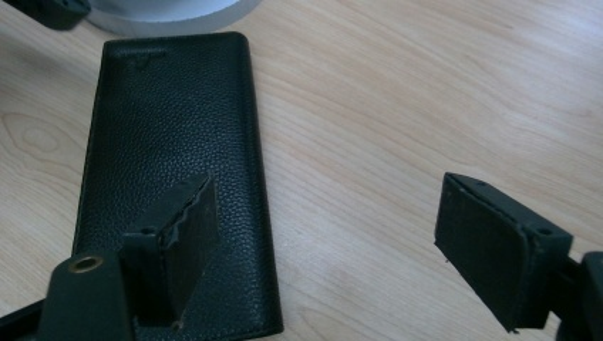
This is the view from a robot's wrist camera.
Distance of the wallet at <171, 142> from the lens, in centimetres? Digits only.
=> 17.4
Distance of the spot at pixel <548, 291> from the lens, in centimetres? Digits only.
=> 6.5
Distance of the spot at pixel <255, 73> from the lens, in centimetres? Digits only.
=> 22.0
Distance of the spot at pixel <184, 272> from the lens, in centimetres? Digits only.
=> 7.3
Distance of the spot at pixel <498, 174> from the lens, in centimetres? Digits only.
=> 19.6
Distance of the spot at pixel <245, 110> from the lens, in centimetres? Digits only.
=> 18.6
